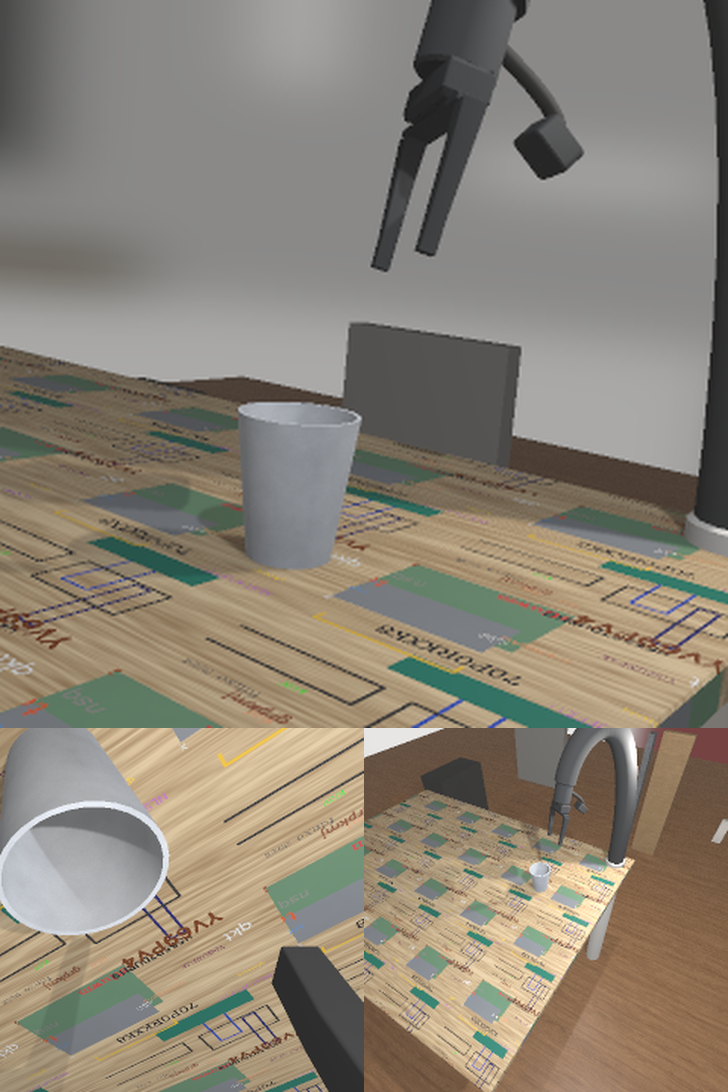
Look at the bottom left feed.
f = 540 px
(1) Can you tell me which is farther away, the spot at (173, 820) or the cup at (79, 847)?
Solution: the spot at (173, 820)
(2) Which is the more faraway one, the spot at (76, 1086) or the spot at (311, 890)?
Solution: the spot at (76, 1086)
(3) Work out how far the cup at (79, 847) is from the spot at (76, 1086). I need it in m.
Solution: 0.406 m
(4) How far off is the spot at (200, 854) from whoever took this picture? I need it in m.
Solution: 0.424 m
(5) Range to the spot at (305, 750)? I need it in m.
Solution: 0.385 m
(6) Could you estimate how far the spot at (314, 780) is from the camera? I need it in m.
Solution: 0.406 m
